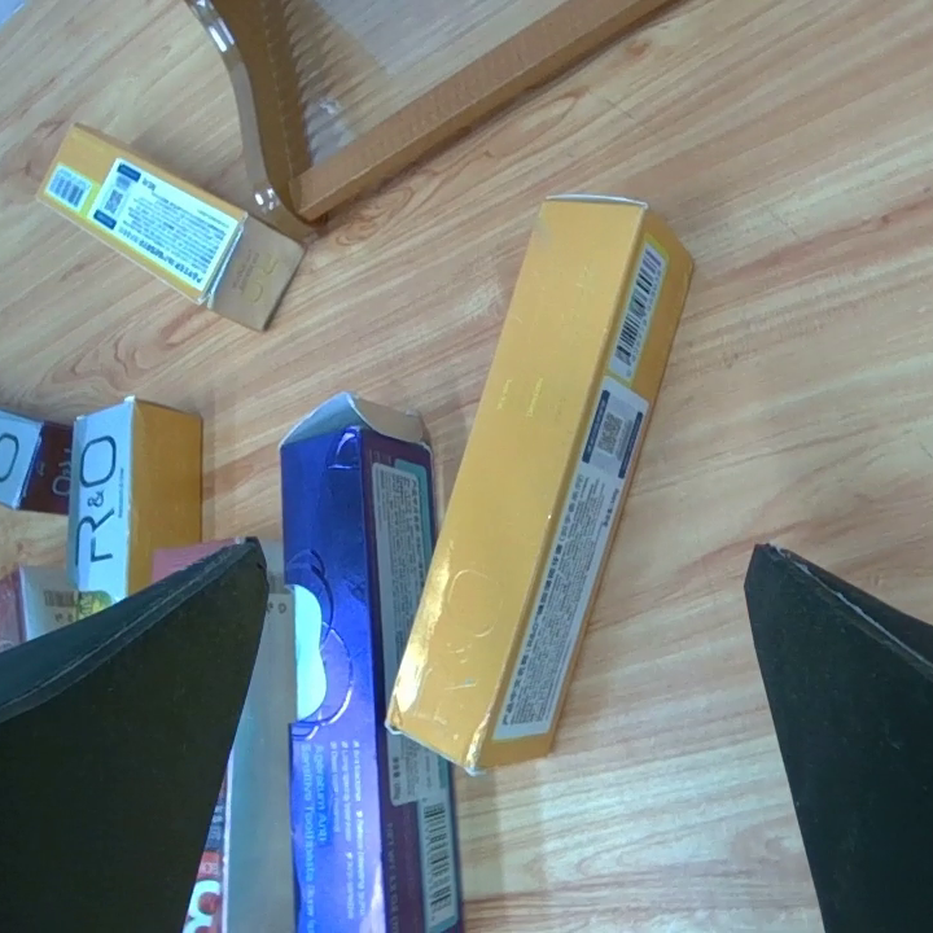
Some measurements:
Relative to the gripper, the purple carton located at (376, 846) is on the left.
The scene depth at the purple carton is 26.8 cm.
